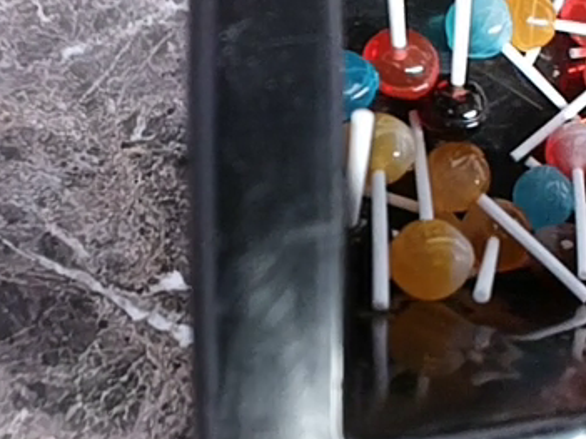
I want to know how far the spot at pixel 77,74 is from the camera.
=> 0.195 meters
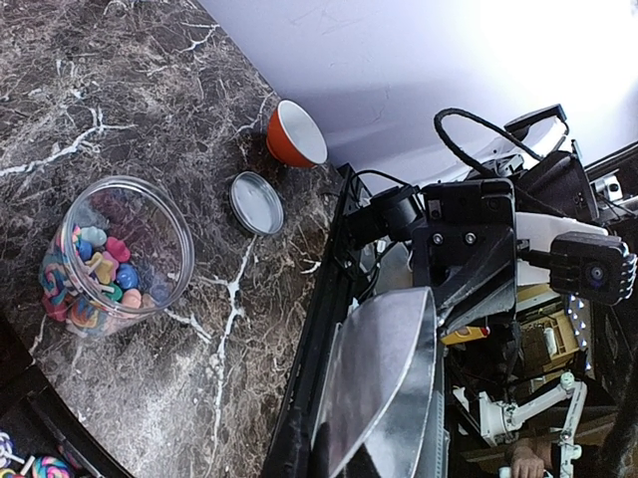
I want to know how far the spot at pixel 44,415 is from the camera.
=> 0.136 meters
